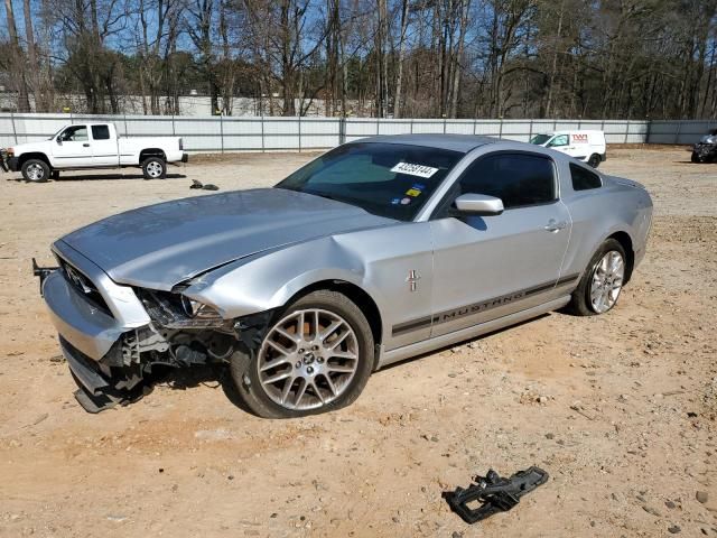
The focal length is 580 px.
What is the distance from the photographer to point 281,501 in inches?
104

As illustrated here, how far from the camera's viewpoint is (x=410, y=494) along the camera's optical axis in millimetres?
2723

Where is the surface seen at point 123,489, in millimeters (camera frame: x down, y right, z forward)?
(1023, -1091, 2682)

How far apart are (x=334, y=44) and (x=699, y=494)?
140ft

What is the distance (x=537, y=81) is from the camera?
5556cm

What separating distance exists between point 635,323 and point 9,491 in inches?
189

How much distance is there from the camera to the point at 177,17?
4072 cm

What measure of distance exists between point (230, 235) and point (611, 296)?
3742 millimetres

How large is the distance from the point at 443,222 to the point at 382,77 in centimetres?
4496

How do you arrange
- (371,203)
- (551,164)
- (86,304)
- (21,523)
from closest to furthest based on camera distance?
(21,523) < (86,304) < (371,203) < (551,164)

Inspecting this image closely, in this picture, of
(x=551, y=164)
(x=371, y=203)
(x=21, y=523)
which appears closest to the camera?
(x=21, y=523)

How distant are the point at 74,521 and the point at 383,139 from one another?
335 cm

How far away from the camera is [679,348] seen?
461 cm

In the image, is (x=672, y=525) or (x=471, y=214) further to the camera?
(x=471, y=214)

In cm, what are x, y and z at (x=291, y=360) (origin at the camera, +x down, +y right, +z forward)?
(50, -37, 317)

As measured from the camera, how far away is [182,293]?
2820mm

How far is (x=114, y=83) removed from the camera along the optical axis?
41219mm

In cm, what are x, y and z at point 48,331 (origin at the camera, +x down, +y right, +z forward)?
(49, -243, 452)

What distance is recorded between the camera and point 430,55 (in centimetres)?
4744

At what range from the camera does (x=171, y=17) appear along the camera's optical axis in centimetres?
4056

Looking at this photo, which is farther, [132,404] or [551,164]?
[551,164]

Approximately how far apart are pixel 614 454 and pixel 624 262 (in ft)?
8.99
